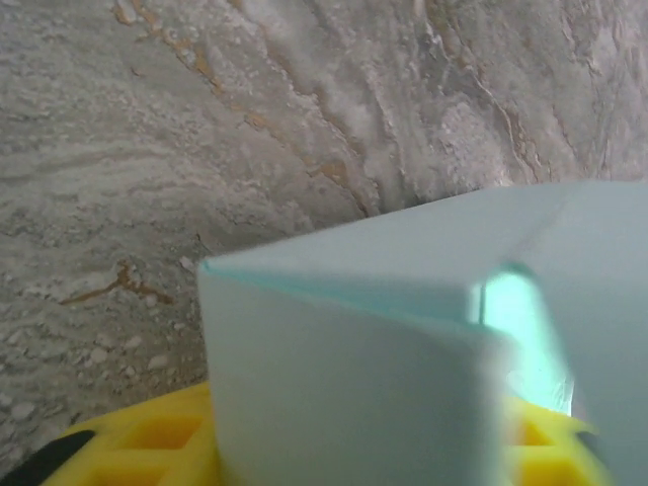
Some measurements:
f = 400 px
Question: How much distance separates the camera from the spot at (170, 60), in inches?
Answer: The depth is 3.3 inches.

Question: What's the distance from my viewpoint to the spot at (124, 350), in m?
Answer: About 0.083 metres.

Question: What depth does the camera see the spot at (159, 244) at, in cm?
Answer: I'd say 8.6 centimetres.

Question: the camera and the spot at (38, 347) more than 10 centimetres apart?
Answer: no

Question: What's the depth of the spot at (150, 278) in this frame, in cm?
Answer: The camera is 8.5 centimetres from the spot at (150, 278).

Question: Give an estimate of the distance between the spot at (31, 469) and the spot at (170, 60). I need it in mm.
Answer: Estimated: 76 millimetres.

